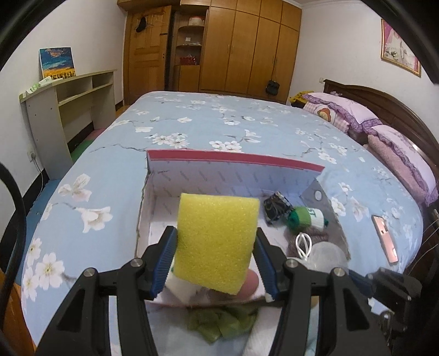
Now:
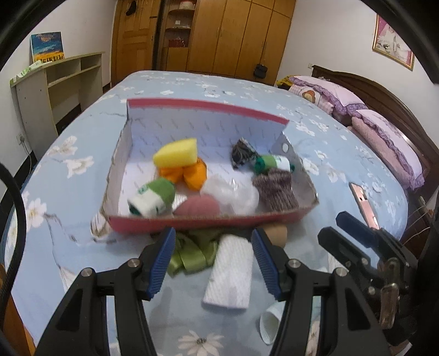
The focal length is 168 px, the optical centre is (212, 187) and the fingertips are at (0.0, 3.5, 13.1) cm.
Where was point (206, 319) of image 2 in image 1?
out of view
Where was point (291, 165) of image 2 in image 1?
[325, 220]
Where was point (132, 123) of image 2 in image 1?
[154, 176]
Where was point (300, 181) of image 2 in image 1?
[332, 234]
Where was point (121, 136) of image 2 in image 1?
[143, 197]
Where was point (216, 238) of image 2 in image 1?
[255, 311]
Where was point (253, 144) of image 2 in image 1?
[287, 196]
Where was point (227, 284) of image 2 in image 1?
[263, 349]
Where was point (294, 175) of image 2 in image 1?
[326, 226]
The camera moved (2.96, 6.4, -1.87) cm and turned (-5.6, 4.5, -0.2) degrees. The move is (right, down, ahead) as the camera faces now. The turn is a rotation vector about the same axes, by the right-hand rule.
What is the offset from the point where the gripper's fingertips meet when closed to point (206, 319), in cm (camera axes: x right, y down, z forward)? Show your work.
In image 1: out of view, so can't triangulate
Depth by eye ≈ 13.6 cm
Right of the camera ≈ -0.6 cm
Down from the camera ≈ 13.9 cm
From the fingertips = (right, down, depth) - fingertips = (-0.6, 13.9, 13.6) - (0.0, 3.5, 13.1) = (-0.6, 10.4, 0.5) cm
Is that point where the fingertips would close? no
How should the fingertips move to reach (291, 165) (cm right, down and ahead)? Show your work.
In image 1: (325, 220)
Lens distortion: too large to triangulate
Depth by eye ≈ 25.4 cm
Right of the camera ≈ 13.0 cm
Down from the camera ≈ -3.6 cm
From the fingertips = (right, down, depth) - fingertips = (13.0, -3.6, 25.4) - (0.0, 3.5, 13.1) = (13.0, -7.1, 12.3) cm
Is that point where the fingertips would close? no
